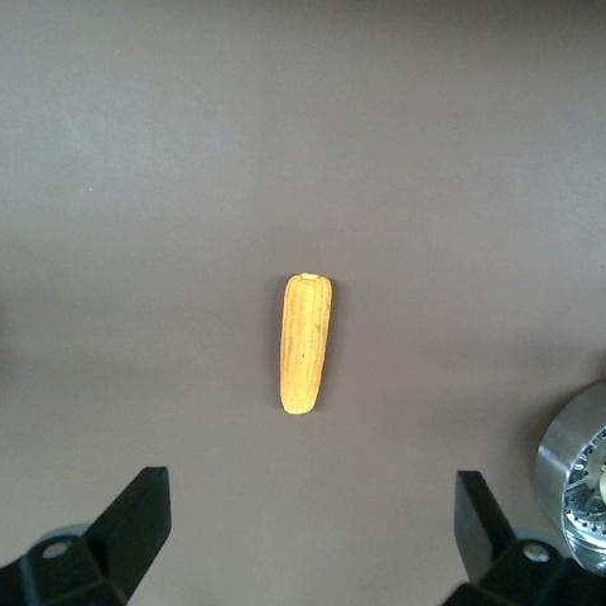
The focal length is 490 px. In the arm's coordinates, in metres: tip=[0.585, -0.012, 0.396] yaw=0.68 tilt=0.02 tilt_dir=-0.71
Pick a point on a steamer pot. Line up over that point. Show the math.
Steamer pot: at (573, 441)
Spot straight below the gripper: (335, 311)
Error right in the picture ≈ 0.257 m
Error up in the picture ≈ -0.137 m
Picture right, in the arm's axes = (cos(yaw), sin(yaw)) = (cos(0.68), sin(0.68)) = (0.778, 0.629)
Picture up, in the arm's axes = (-sin(yaw), cos(yaw)) = (-0.629, 0.778)
Move = error right * picture right + error up * picture up = 0.257 * (0.778, 0.629) + (-0.137) * (-0.629, 0.778) = (0.286, 0.055) m
Goal = tip + move = (0.585, -0.012) + (0.286, 0.055) = (0.871, 0.043) m
Distance to move = sqrt(0.286^2 + 0.055^2) = 0.291 m
Lined up before the move (within 0.02 m)? 0.291 >= 0.02, so no
